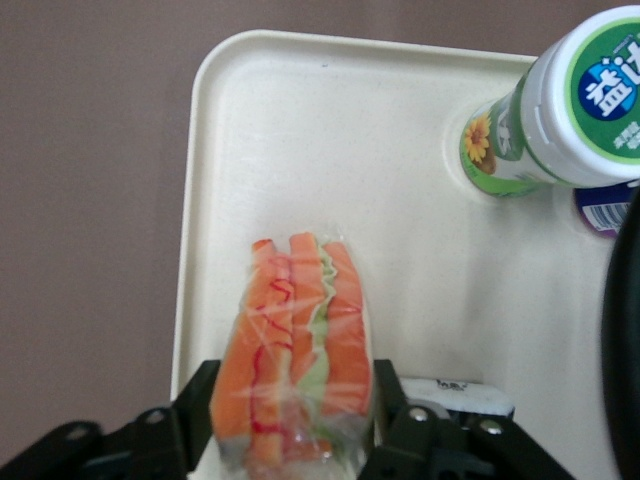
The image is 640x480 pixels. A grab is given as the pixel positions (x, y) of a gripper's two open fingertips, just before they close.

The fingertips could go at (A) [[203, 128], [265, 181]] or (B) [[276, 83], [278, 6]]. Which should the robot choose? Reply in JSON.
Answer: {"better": "B", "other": "finger_hits_object"}

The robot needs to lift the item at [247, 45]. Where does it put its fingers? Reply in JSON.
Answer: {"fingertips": [[194, 48], [241, 100]]}

